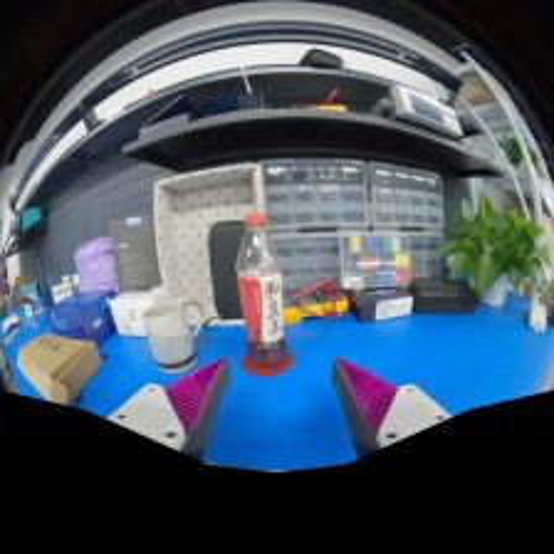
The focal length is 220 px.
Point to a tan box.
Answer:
(58,367)

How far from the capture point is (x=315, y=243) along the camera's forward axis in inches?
20.97

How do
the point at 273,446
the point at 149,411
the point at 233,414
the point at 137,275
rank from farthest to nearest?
1. the point at 137,275
2. the point at 233,414
3. the point at 273,446
4. the point at 149,411

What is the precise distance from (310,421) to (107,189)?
1030 millimetres

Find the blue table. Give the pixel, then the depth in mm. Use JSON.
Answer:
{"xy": [421, 359], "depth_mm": 288}

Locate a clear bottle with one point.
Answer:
(258, 293)

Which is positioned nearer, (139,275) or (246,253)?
(246,253)

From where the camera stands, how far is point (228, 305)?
18.88 inches

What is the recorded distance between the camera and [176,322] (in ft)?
1.004

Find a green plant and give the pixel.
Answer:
[495,248]

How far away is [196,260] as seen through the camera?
526mm

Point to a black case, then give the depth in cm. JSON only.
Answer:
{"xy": [382, 305], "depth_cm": 44.6}

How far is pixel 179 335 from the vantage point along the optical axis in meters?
0.307

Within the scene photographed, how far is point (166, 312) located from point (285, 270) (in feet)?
1.016

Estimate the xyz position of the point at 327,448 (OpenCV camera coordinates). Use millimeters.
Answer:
(53, 185, 169)

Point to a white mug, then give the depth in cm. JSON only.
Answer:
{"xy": [171, 330], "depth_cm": 29.7}

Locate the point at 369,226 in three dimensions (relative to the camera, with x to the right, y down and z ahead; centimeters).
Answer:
(24.0, -13.0, 52.3)

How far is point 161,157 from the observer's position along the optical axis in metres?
0.480

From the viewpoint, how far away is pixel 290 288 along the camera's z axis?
0.528 m

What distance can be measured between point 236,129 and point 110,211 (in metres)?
0.672

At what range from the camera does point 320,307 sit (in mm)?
495

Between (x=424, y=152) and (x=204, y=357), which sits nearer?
(x=204, y=357)

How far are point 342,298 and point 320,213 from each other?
0.707 ft
